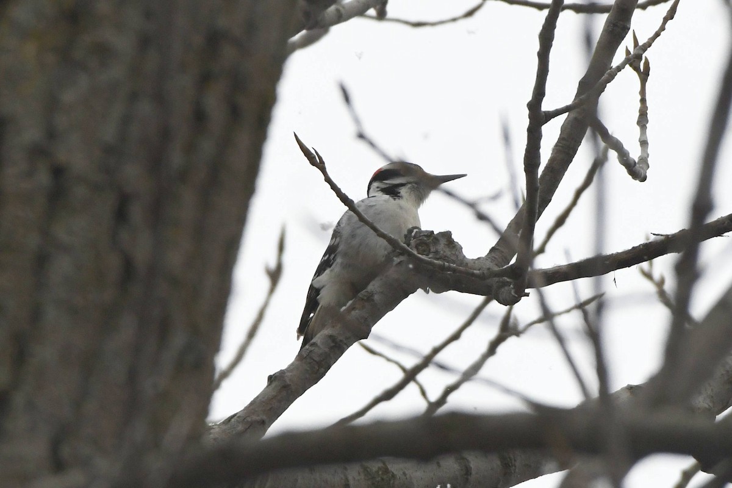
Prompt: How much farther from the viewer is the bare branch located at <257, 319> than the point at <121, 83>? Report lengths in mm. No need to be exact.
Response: The bare branch located at <257, 319> sits 345 mm further back.

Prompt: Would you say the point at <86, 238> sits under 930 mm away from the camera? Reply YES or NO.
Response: YES

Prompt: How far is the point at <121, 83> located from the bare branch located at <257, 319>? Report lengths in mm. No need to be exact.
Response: My estimate is 374 mm.

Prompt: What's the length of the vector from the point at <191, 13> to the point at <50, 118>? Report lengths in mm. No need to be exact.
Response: About 89 mm apart.

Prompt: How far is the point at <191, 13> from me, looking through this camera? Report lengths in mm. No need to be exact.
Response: It's about 647 mm away.

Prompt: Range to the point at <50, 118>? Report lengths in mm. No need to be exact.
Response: It's 634 mm away.

